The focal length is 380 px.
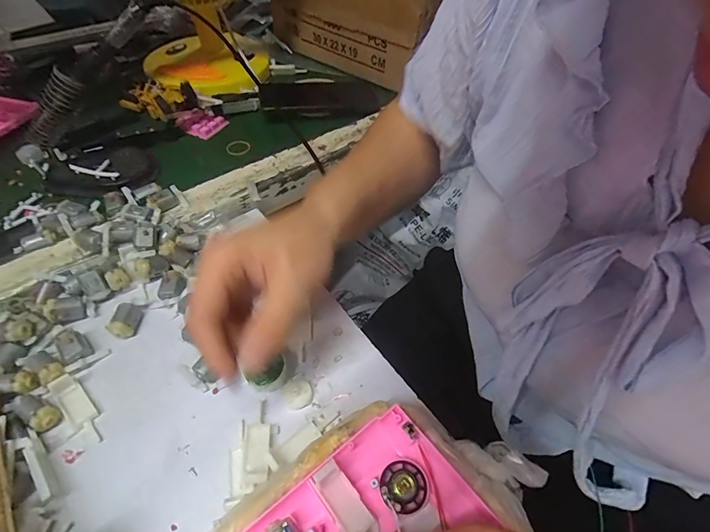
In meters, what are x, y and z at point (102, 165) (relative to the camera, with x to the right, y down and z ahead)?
(-0.293, -0.117, 0.442)

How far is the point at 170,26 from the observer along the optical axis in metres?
0.66

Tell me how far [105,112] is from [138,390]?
1.408 ft

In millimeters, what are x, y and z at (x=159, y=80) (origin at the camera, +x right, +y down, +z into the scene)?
(-290, -275, 566)

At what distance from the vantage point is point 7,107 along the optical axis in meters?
0.53

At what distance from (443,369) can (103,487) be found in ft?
1.07

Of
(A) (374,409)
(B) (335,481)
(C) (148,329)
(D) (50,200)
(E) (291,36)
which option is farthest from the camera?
(E) (291,36)

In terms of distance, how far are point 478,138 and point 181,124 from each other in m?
0.42

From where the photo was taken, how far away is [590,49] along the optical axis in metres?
0.17

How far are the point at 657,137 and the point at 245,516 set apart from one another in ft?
0.93

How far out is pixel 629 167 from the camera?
17.5 cm

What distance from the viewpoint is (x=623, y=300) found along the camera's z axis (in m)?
0.20

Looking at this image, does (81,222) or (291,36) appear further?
(291,36)

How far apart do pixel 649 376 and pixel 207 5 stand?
2.037ft

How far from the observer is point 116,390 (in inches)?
11.95

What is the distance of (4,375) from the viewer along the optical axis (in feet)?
0.96

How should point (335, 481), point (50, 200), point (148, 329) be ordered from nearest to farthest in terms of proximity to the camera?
point (335, 481)
point (148, 329)
point (50, 200)

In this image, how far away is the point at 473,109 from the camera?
273 mm

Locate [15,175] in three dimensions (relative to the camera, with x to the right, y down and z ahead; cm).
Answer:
(-41.1, -11.0, 46.2)

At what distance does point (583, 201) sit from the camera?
0.20 m

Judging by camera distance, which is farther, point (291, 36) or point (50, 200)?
point (291, 36)

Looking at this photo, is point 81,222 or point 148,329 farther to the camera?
point 81,222
